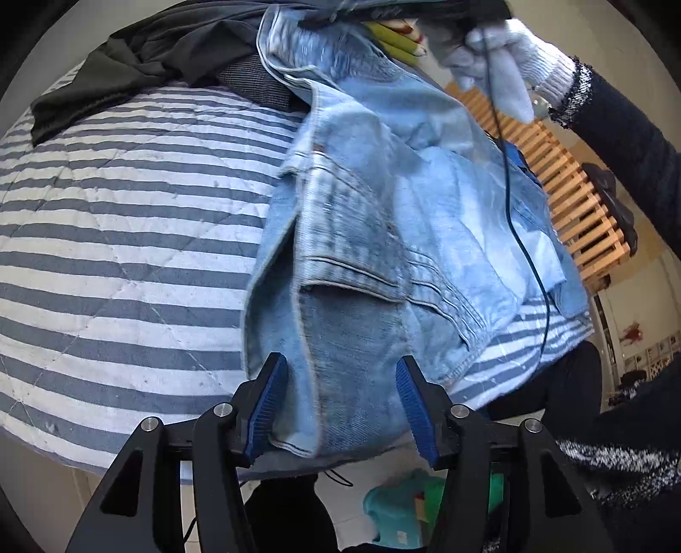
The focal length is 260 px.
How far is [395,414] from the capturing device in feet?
0.372

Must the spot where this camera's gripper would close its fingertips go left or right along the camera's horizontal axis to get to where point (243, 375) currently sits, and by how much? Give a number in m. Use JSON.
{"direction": "left", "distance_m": 0.044}

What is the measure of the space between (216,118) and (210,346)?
19.7 cm

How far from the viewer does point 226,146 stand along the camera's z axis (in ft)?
0.553

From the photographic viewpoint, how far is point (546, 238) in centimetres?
34.7

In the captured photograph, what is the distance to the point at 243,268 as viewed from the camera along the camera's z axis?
136 millimetres

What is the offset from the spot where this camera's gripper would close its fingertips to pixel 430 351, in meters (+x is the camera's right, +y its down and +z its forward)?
(0.055, 0.003, 0.020)

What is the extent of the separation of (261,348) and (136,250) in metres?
0.087

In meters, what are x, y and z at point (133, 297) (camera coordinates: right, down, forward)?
(-0.101, 0.004, 0.099)

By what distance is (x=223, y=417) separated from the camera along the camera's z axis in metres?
0.069

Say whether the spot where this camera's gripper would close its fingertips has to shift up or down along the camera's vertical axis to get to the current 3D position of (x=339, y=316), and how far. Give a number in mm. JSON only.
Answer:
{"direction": "up", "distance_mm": 24}

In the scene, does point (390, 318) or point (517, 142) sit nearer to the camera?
point (390, 318)

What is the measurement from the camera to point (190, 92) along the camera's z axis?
6.98 inches

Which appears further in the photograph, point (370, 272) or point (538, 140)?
point (538, 140)

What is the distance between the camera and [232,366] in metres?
0.111

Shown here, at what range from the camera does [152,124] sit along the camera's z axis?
14.3 centimetres

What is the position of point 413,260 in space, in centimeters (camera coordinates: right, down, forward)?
(4.7, -1.8, 16.3)

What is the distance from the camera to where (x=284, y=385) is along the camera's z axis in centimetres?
10.0

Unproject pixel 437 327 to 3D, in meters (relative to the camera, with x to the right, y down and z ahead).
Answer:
(0.062, 0.025, 0.158)

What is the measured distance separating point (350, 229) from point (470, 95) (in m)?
1.660

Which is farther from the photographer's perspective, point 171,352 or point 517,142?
point 517,142

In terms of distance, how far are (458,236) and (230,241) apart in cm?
18.0

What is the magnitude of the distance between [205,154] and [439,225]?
0.643 feet

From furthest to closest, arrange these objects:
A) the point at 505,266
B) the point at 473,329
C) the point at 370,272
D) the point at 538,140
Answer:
the point at 538,140
the point at 505,266
the point at 473,329
the point at 370,272

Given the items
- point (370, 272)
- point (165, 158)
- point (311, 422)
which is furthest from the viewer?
point (165, 158)

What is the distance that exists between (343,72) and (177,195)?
23.1 cm

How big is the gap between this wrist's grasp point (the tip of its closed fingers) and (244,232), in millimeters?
89
